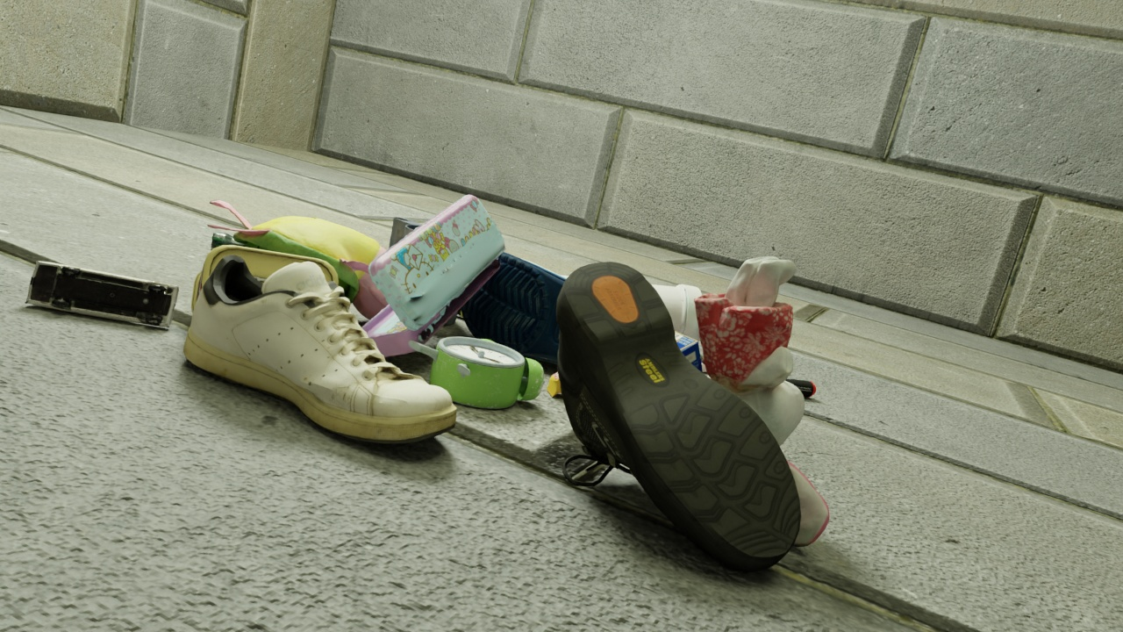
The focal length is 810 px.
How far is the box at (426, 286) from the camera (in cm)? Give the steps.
Edge pixels: (364, 326), (497, 227)
Actual size across the view ≈ 16.4 cm
Size in the image = √((497 − 364)² + (326 − 227)²) = 166 px
Depth = focal length × actual size / size in the image = 810 × 16.4 / 166 = 80.0 cm
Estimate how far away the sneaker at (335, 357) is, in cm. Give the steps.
Edge pixels: (195, 285), (455, 408)
Actual size across the view ≈ 21.6 cm
Size in the image = √((455 − 195)² + (408 − 285)²) = 288 px
Depth = focal length × actual size / size in the image = 810 × 21.6 / 288 = 60.8 cm
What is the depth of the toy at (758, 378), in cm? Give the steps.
Edge pixels: (757, 257), (797, 546)
Actual size across the view ≈ 21.6 cm
Size in the image = √((797 − 757)² + (546 − 257)²) = 292 px
Depth = focal length × actual size / size in the image = 810 × 21.6 / 292 = 59.9 cm
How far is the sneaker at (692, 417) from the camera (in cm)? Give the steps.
Edge pixels: (559, 293), (778, 561)
Actual size across the view ≈ 24.7 cm
Size in the image = √((778 − 559)² + (561 − 293)²) = 346 px
Depth = focal length × actual size / size in the image = 810 × 24.7 / 346 = 57.8 cm
